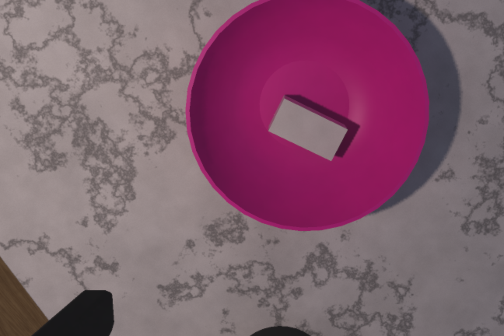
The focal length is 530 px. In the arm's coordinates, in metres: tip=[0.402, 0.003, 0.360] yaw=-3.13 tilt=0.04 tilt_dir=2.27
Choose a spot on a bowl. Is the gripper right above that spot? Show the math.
Bowl: pixel (322, 75)
Going straight down, the gripper lands at: (294, 116)
Offset right in the image ≈ 0.023 m
Offset up in the image ≈ 0.031 m
Image right, in the arm's axes = (cos(yaw), sin(yaw)) = (cos(-3.13), sin(-3.13)) = (-1.000, -0.012)
Image up, in the arm's axes = (-sin(yaw), cos(yaw)) = (0.012, -1.000)
Move = offset right × image right + offset up × image up = 0.023 × (-1.000, -0.012) + 0.031 × (0.012, -1.000) = (-0.023, -0.031) m
Target = tip + move = (0.402, 0.003) + (-0.023, -0.031) = (0.379, -0.028) m
Length of the move = √((-0.023)² + (-0.031)²) = 0.039 m
Lined up (within 0.02 m)? 0.039 ≥ 0.02, so no
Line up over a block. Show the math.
Block: pixel (307, 127)
Going straight down, the gripper lands at: (294, 116)
Offset right in the image ≈ 0.010 m
Offset up in the image ≈ -0.009 m
Image right, in the arm's axes = (cos(yaw), sin(yaw)) = (cos(-3.13), sin(-3.13)) = (-1.000, -0.012)
Image up, in the arm's axes = (-sin(yaw), cos(yaw)) = (0.012, -1.000)
Move = offset right × image right + offset up × image up = 0.010 × (-1.000, -0.012) + (-0.009) × (0.012, -1.000) = (-0.010, 0.009) m
Target = tip + move = (0.402, 0.003) + (-0.010, 0.009) = (0.392, 0.012) m
Length of the move = √((-0.010)² + 0.009²) = 0.013 m
Lined up before the move (within 0.02 m)? 0.013 < 0.02, so yes
